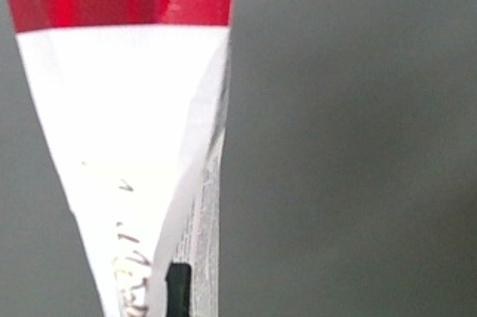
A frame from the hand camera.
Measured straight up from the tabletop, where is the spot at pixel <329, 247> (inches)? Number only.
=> 0.0
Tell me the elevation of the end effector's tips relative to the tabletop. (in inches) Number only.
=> 13.6
